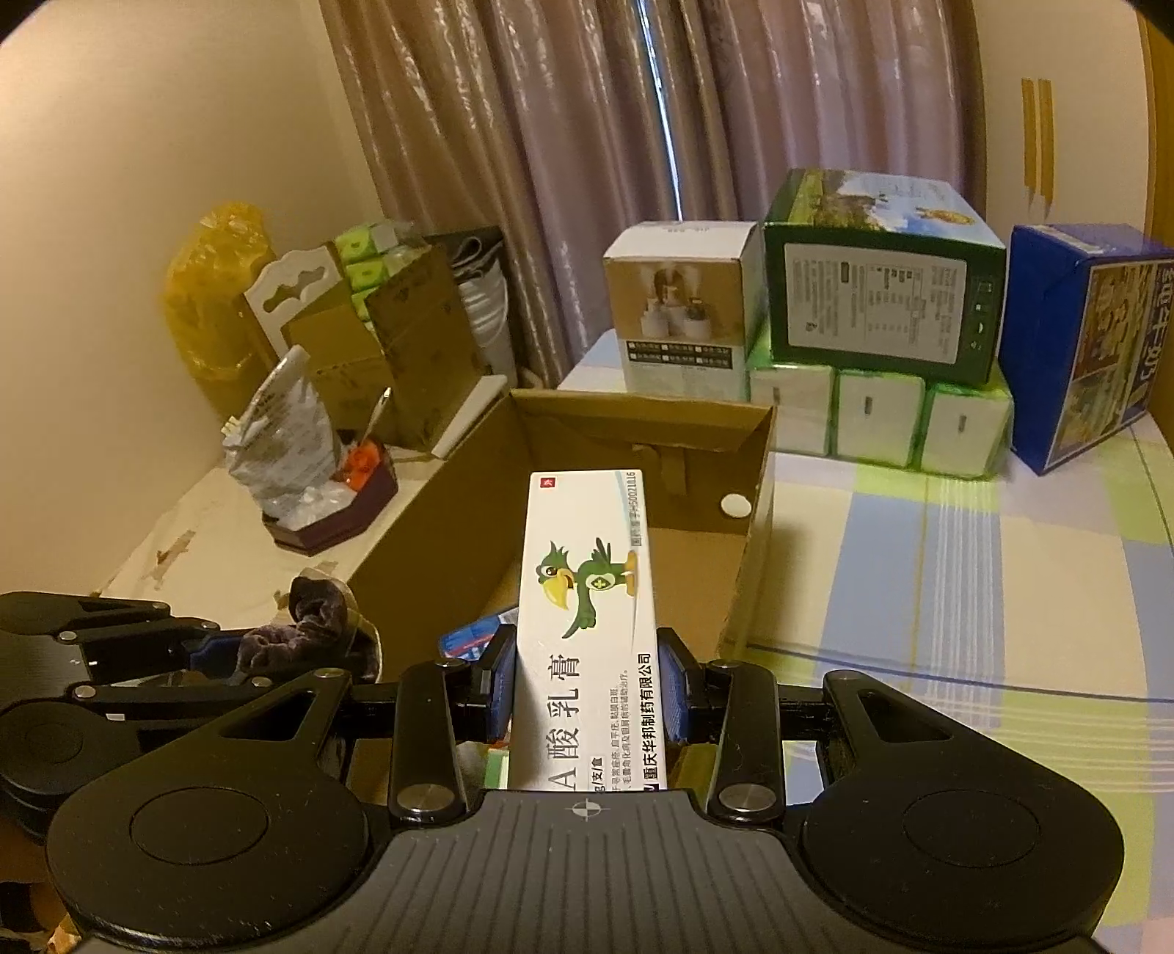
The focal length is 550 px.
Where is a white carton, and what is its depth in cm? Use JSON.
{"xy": [585, 730], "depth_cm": 11.9}
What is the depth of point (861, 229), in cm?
33.9
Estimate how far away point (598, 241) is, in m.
1.490
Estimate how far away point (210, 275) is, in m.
1.074
